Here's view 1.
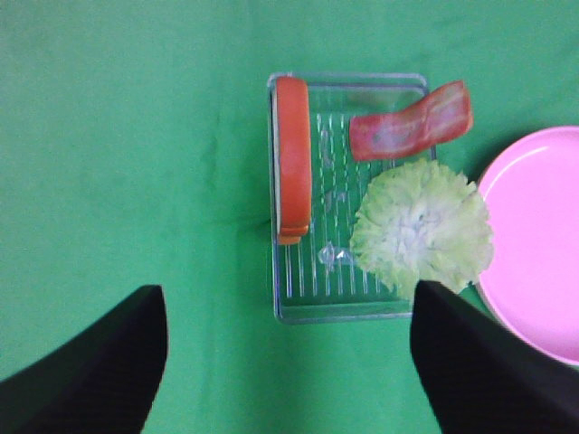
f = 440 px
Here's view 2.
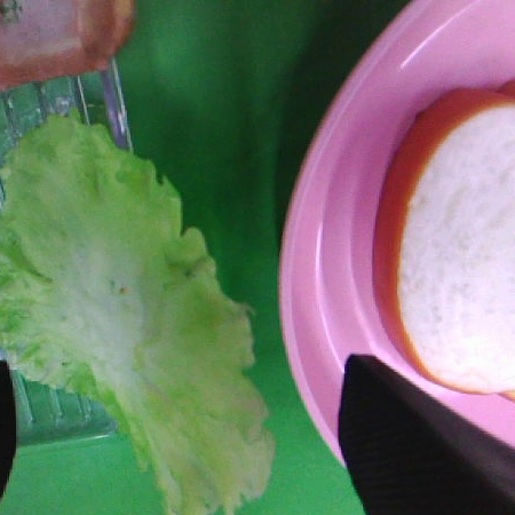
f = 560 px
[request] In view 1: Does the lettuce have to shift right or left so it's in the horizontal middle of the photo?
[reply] Left
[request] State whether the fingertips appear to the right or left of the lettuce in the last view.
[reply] Right
